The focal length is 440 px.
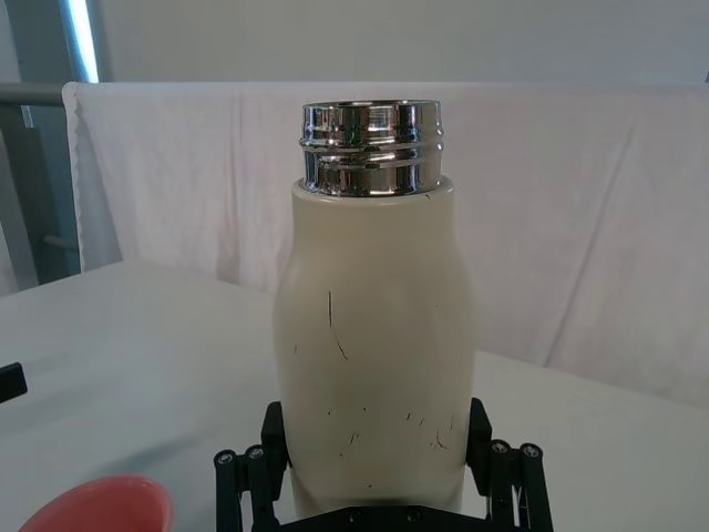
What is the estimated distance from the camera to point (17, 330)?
540 mm

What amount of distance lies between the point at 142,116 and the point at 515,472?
84.3 centimetres

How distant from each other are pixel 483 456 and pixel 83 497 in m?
0.20

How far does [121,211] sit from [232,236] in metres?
0.29

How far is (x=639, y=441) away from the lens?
392mm

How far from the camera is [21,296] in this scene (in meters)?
0.64

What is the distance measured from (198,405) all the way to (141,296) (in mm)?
309

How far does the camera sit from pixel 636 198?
45.7 cm

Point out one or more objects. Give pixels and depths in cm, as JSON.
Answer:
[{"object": "thermos", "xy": [370, 310], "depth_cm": 12.0}]

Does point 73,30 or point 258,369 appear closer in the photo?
point 258,369

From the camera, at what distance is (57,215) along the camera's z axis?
1.11 meters

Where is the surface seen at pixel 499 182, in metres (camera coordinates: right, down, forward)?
(0.168, -0.108, 0.519)

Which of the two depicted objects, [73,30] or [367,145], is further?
[73,30]

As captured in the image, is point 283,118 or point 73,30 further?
point 73,30

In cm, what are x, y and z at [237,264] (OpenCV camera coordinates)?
(-21.4, -1.5, 77.5)

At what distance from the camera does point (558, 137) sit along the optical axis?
0.48 m

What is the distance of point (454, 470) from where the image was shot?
150mm

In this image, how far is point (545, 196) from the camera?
49.8 cm
